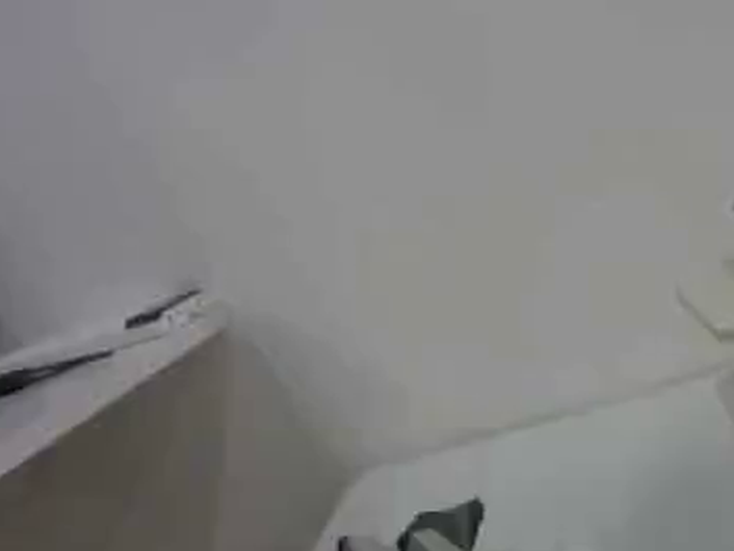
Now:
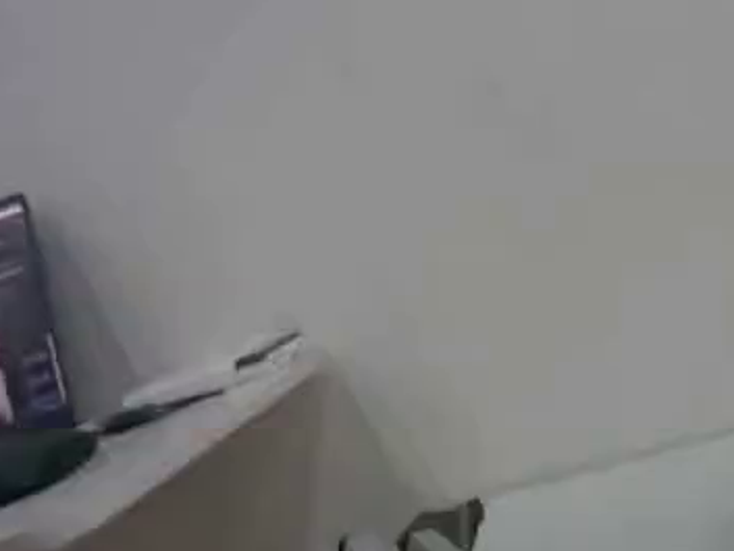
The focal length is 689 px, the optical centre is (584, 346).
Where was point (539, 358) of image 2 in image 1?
[461, 314]
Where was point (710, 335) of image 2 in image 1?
[635, 290]
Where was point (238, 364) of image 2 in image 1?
[129, 324]
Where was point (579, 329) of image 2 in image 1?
[501, 284]
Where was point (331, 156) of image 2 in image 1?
[229, 95]
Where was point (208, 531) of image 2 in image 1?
[107, 500]
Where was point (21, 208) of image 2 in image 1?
out of view
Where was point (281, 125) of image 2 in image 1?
[170, 58]
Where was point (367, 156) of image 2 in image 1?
[269, 96]
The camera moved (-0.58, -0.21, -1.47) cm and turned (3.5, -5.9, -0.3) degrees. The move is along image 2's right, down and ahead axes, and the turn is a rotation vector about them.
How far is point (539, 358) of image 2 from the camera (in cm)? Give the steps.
Match in image 1: (461, 314)
Lens distortion: small
Corrected for the turn = (461, 314) rotated by (-3.5, 5.9, 0.3) degrees = (533, 356)
Disparity in x = 533 - 539 = -6 px, too small to triangulate
Depth ≈ 71.9 cm
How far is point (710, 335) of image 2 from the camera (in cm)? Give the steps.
Match in image 1: (635, 290)
Lens distortion: small
Corrected for the turn = (635, 290) rotated by (-3.5, 5.9, 0.3) degrees = (707, 332)
Disparity in x = 707 - 710 = -3 px, too small to triangulate
Depth ≈ 68.9 cm
